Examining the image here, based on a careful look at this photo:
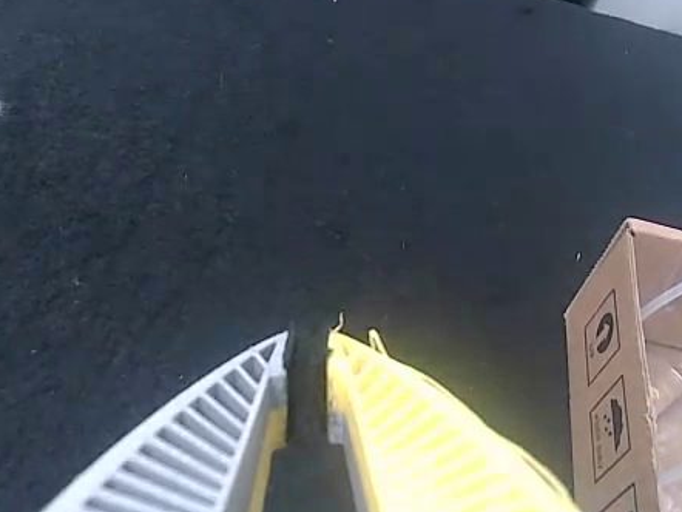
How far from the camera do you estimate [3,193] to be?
25.8cm

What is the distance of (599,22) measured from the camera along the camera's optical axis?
41.4 cm

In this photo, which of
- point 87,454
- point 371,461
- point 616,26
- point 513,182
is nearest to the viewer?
point 371,461

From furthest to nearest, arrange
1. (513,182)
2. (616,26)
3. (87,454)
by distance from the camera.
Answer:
1. (616,26)
2. (513,182)
3. (87,454)

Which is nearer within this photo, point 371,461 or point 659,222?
point 371,461

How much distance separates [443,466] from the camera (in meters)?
0.10

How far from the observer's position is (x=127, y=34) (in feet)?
1.06

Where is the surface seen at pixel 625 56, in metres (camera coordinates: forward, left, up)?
(0.395, -0.165, 0.116)

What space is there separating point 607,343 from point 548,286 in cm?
6.2

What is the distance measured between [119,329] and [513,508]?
173 mm

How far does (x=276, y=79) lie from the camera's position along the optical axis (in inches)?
12.78

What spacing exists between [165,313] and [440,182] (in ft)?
0.43

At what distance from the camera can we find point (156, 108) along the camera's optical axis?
299 millimetres

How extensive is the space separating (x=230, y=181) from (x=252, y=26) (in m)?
0.11

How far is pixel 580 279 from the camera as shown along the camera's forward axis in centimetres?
28.3

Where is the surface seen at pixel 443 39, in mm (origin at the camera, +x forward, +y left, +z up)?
(371, -55, 117)

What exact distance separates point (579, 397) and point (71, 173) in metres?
0.20

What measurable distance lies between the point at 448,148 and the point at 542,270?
7.3 cm

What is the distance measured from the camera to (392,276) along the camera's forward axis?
26.6cm

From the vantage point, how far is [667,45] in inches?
16.18

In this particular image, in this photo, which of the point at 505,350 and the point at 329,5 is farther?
the point at 329,5

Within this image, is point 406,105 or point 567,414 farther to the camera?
point 406,105

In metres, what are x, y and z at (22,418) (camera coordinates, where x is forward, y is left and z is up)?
(0.211, 0.092, -0.047)
